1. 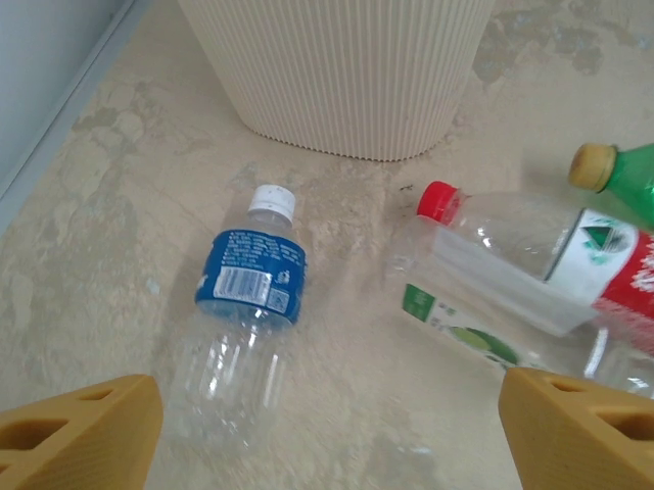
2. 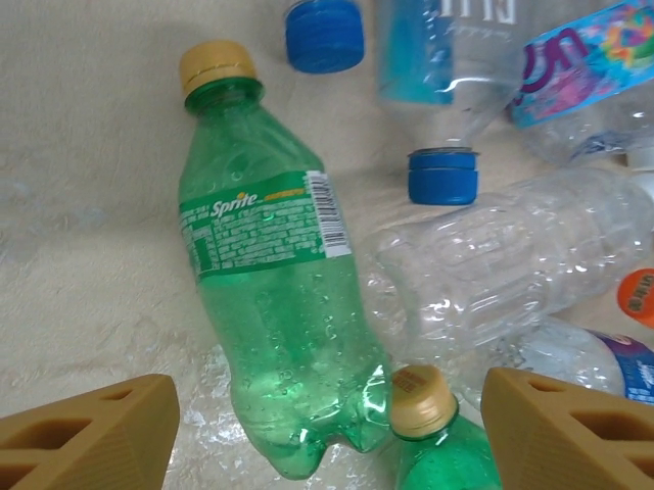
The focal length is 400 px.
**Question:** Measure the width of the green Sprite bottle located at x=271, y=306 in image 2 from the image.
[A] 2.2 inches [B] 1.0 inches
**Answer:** A

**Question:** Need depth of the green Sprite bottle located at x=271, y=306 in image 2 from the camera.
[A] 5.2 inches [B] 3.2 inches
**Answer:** A

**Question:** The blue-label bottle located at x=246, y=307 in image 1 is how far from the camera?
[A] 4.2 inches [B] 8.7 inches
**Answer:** B

